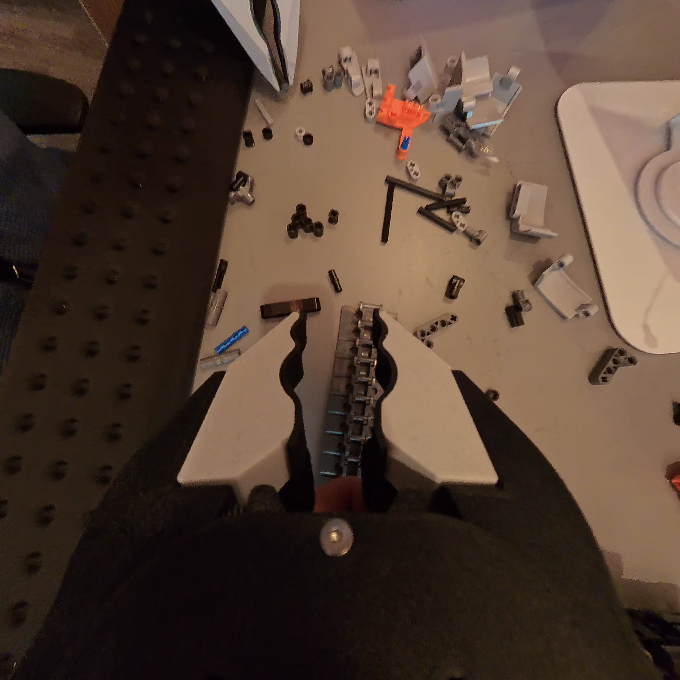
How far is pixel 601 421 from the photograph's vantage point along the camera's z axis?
19.1cm

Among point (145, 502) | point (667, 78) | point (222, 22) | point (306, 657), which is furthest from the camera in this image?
point (667, 78)

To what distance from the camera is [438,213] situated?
0.213 meters

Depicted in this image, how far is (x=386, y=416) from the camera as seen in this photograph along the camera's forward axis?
0.254ft

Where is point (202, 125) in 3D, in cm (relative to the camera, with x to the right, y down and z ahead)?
(-9.2, -14.4, 19.2)

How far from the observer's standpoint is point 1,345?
0.169 meters

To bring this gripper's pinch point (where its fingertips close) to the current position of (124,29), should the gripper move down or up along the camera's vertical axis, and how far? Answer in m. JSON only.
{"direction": "up", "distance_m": 0.206}

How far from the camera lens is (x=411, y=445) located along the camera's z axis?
7.0cm

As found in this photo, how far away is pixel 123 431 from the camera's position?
15.5cm

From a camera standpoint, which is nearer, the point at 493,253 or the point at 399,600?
the point at 399,600

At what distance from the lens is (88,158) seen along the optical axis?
0.600ft

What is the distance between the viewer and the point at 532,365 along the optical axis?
0.644 ft

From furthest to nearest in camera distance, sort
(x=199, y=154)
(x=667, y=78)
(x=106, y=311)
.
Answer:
(x=667, y=78) → (x=199, y=154) → (x=106, y=311)

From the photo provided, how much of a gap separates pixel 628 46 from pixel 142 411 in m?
0.481

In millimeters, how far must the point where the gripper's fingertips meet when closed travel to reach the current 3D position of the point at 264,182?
130

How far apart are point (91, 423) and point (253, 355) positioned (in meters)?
0.125

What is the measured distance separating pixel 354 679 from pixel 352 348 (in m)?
0.159

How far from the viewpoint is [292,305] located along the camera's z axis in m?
0.190

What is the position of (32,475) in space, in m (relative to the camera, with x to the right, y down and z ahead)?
(-0.160, 0.070, 0.148)

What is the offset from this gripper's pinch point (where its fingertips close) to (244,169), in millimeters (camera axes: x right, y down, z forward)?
(-71, -111, 59)

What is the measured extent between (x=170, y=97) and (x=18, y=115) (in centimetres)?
37.1

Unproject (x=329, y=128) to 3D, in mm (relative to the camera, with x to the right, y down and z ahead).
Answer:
(-8, -164, 222)

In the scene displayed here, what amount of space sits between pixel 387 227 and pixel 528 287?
0.111 metres

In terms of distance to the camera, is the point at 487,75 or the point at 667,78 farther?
the point at 667,78

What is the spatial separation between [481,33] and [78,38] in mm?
1772

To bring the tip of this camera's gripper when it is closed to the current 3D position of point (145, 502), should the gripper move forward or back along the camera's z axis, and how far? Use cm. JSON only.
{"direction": "back", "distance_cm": 9.5}

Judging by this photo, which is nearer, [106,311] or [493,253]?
[106,311]
